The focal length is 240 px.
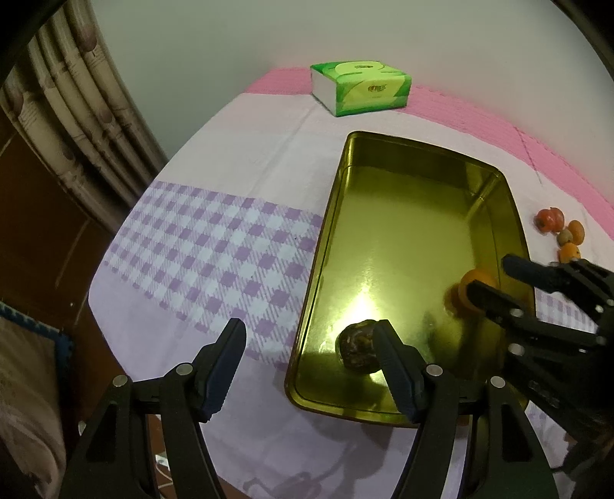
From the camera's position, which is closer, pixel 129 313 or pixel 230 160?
pixel 129 313

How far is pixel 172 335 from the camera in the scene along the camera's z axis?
176 millimetres

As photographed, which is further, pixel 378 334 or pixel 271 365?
pixel 271 365

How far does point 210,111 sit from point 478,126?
71.4cm

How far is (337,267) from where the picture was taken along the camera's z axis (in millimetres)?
191

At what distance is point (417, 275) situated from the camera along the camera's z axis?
0.18m

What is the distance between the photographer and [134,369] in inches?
6.33

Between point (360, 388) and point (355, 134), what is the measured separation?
21.7cm

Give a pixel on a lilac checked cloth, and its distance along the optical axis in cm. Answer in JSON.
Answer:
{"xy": [215, 246], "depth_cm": 21.1}

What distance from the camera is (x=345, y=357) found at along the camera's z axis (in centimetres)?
14.3

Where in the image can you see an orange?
(473, 276)

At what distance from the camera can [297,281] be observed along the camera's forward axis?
7.48 inches

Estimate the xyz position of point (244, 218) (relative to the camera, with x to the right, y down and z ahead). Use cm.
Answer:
(-6.2, -4.1, 22.2)

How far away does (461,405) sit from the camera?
58mm

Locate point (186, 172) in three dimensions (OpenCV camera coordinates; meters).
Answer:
(-0.160, -0.115, 0.264)

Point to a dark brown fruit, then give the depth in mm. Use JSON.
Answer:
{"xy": [355, 346], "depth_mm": 141}

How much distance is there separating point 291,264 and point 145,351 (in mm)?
162

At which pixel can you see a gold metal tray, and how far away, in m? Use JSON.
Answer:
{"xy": [384, 143], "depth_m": 0.202}

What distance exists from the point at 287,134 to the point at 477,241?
25.9 centimetres

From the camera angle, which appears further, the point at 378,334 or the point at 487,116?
the point at 487,116

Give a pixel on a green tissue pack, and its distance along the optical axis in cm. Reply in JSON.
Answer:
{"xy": [360, 88], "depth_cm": 25.6}

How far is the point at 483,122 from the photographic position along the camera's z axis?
0.29 m
